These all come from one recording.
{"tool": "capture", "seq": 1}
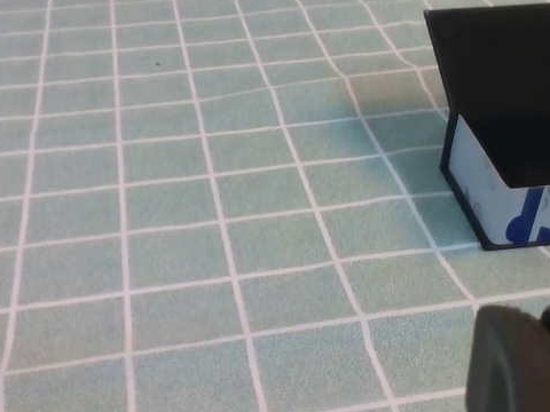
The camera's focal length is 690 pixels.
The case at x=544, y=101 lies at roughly 36.0 cm from the camera.
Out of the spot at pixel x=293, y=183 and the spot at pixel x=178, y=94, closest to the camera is the spot at pixel x=293, y=183.
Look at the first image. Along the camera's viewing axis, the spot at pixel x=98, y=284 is 31.4 cm out.
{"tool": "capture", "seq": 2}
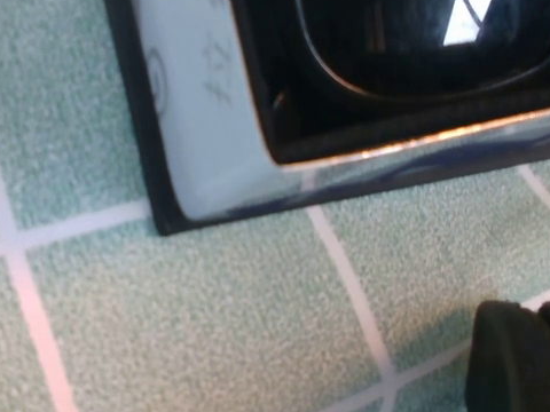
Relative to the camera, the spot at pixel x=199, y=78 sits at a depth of 8.9 cm.
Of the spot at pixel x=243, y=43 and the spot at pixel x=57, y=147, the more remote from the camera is the spot at pixel x=57, y=147.
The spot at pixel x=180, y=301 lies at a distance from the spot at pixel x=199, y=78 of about 3.5 cm.
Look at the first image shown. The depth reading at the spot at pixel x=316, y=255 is 32.8 cm.
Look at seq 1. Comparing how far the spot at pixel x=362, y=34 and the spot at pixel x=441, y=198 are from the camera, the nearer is the spot at pixel x=441, y=198.
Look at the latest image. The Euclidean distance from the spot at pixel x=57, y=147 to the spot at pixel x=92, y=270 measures 1.9 cm.
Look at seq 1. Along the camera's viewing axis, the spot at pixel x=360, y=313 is 29.9 cm out.
